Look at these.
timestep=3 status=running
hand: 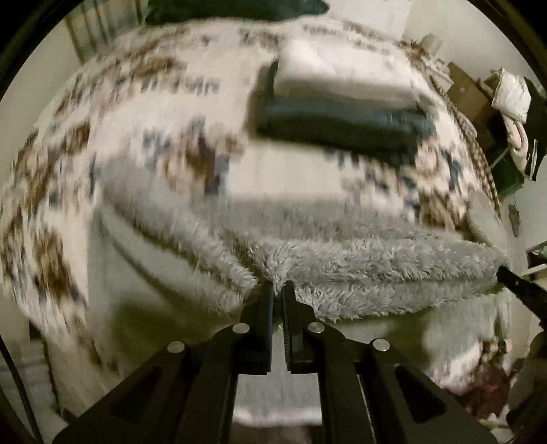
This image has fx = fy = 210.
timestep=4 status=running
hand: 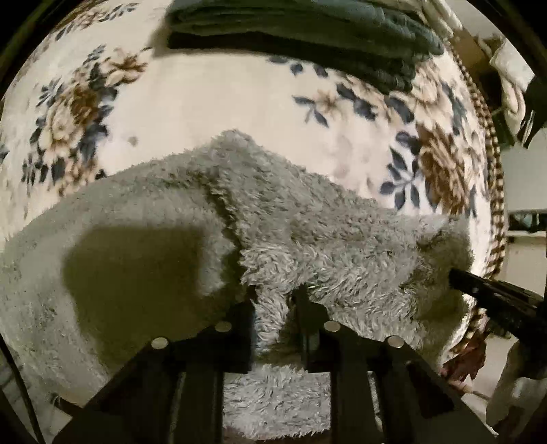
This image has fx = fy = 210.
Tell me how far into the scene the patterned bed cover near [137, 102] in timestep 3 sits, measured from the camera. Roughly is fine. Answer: Its depth is about 32 centimeters.
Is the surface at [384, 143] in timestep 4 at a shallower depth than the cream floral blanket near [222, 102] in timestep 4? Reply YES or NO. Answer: NO
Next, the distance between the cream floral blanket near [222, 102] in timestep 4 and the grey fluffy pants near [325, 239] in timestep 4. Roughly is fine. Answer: About 14 centimeters, straight-line.
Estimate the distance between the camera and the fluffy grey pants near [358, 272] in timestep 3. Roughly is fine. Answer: Maybe 16 centimeters.
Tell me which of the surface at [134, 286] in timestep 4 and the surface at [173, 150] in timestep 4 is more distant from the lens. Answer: the surface at [173, 150] in timestep 4
